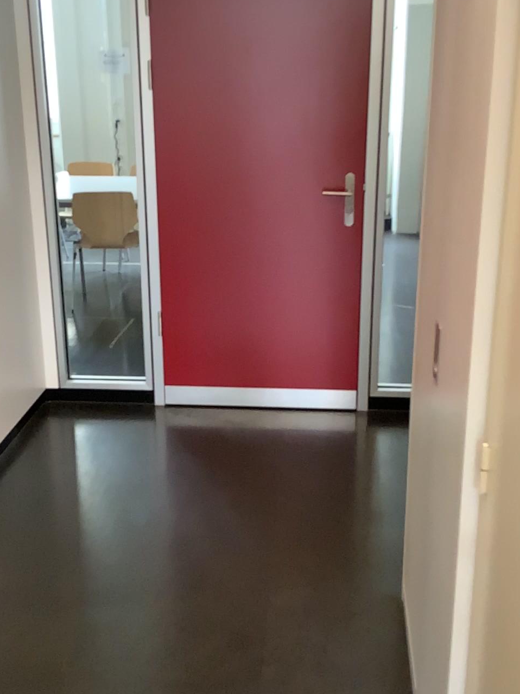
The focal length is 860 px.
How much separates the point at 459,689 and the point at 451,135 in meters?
1.14

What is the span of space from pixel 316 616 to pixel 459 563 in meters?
1.14

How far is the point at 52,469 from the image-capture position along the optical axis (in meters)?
3.57

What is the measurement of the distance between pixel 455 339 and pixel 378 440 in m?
2.16

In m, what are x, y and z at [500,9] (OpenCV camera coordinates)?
(0.34, -0.48, 1.24)

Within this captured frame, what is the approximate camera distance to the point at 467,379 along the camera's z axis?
1.45 metres

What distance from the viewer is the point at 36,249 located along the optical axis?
156 inches

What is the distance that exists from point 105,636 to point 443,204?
1545 mm

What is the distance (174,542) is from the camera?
3.02m

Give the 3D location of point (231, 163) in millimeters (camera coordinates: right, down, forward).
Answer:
(-127, -817, 3822)

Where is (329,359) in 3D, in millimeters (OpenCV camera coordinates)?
(327, 58, 4113)

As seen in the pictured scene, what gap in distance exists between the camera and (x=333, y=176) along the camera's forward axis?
3822 millimetres

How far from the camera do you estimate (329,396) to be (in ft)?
13.7

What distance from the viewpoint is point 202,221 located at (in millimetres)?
3912

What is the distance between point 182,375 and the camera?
4178 millimetres

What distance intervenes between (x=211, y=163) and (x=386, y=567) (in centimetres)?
192

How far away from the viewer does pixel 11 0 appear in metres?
3.48
